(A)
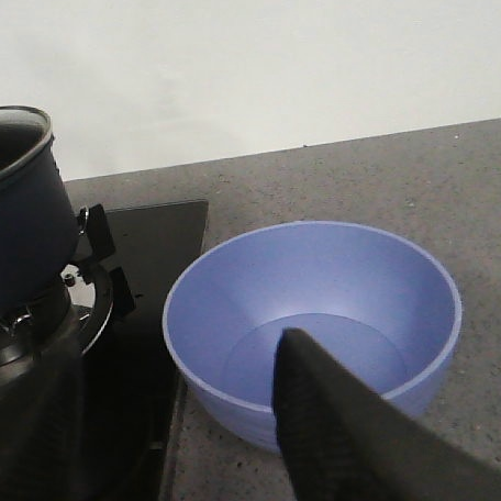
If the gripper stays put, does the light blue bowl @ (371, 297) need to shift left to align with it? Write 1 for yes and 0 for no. 1
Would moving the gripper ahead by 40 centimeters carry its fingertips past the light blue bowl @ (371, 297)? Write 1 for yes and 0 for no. 1
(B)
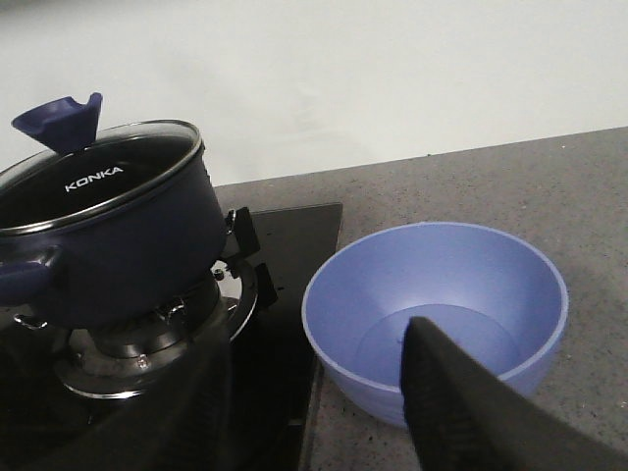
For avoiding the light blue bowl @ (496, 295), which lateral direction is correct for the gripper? Left.
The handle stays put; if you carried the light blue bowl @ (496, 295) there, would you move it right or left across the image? Left.
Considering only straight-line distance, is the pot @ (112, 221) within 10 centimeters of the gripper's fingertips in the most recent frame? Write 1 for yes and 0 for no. 0
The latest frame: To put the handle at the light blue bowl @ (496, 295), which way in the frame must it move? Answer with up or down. Down.
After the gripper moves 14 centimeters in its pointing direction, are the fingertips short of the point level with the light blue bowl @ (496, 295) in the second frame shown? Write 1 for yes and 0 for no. 1
